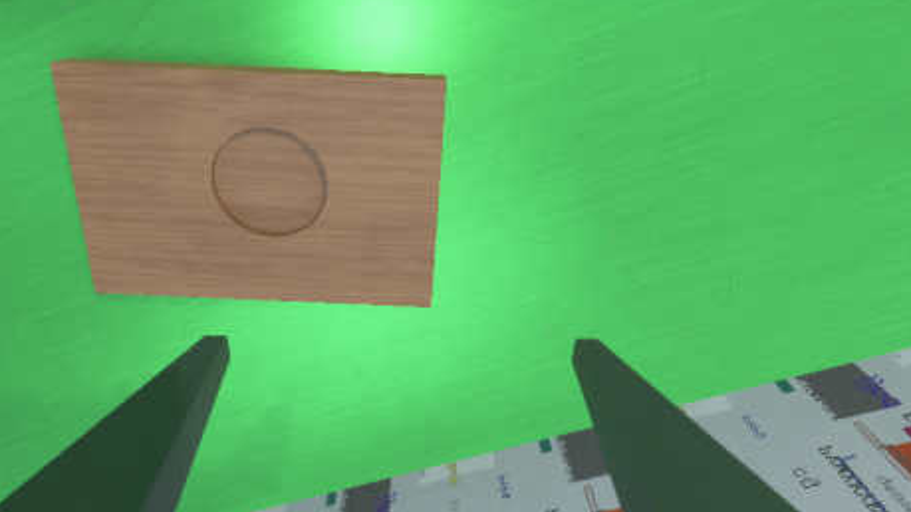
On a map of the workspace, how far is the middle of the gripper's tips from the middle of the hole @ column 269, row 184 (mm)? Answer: 58mm
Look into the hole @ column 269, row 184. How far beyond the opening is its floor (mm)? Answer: 4mm
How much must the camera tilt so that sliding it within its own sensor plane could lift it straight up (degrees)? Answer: 63°
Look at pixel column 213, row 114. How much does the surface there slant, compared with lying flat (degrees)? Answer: 0°
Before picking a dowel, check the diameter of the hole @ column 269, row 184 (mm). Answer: 48mm
